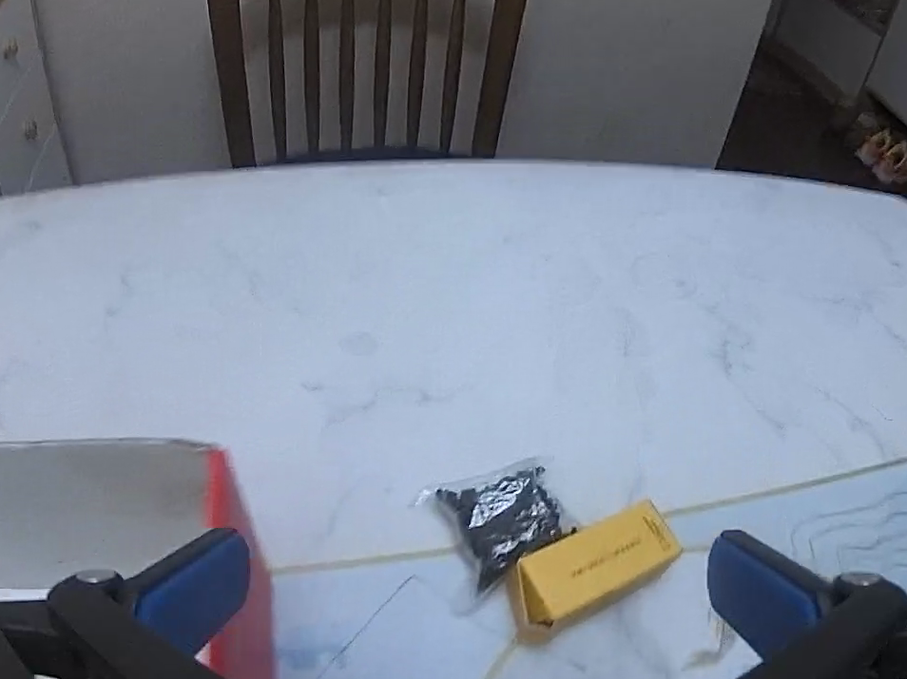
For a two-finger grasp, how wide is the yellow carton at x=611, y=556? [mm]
32 millimetres.
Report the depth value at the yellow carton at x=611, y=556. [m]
0.283 metres.
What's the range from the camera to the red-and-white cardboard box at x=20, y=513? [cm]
21.5 centimetres.
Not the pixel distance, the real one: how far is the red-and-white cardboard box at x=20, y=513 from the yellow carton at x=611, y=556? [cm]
23.8 centimetres.
